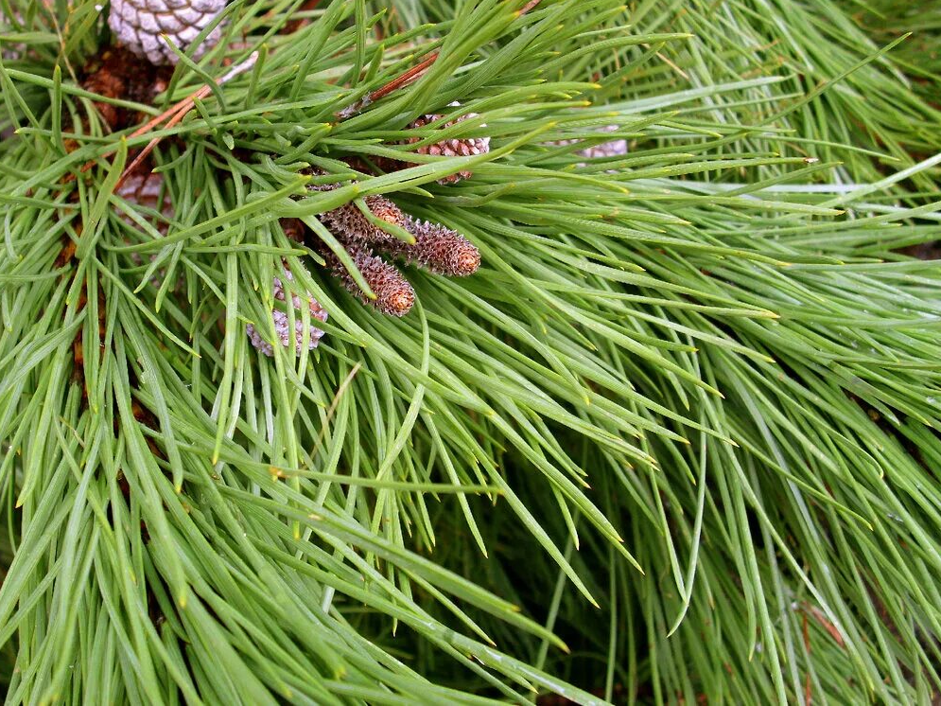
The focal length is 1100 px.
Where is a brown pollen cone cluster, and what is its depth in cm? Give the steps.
Pixel: (381, 240)
Opposite edges: (286, 231), (477, 270)
Apparent span = sqrt((477 - 286)**2 + (270 - 231)**2) = 195 px
Real span ~ 4.1 cm
Distance = focal length * real span / apparent span = 1100 * 4.1 / 195 = 23.1 cm
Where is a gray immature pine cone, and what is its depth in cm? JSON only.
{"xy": [166, 3], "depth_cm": 26.2}
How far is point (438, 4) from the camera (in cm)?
34.8
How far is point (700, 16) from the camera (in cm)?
32.9
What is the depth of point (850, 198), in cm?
27.1
